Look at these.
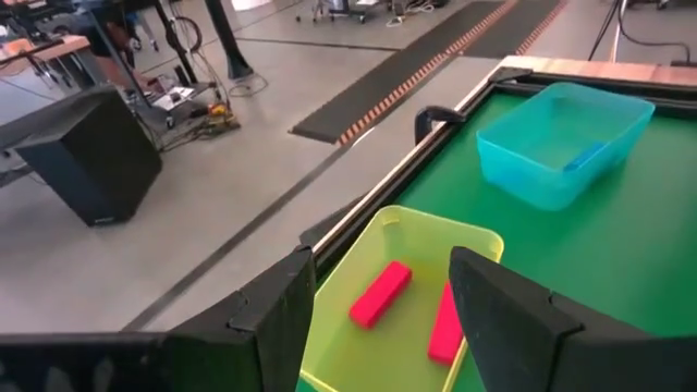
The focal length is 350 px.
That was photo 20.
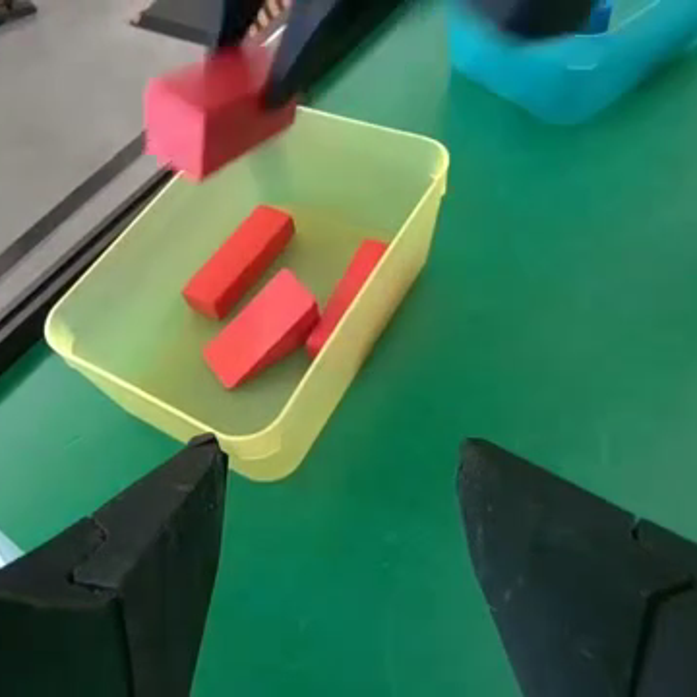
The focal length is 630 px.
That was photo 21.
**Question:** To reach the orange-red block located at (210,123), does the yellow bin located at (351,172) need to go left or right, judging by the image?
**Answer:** Left

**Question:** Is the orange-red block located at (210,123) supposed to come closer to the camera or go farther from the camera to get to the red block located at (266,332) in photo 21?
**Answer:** Farther

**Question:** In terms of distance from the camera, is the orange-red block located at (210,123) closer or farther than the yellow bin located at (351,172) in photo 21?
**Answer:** Closer

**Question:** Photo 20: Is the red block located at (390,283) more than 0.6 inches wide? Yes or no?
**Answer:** Yes

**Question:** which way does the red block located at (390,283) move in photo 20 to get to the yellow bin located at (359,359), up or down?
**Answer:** Down

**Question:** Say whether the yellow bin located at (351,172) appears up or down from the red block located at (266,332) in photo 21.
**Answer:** Up

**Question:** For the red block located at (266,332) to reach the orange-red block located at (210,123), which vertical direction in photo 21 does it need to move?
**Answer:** Up

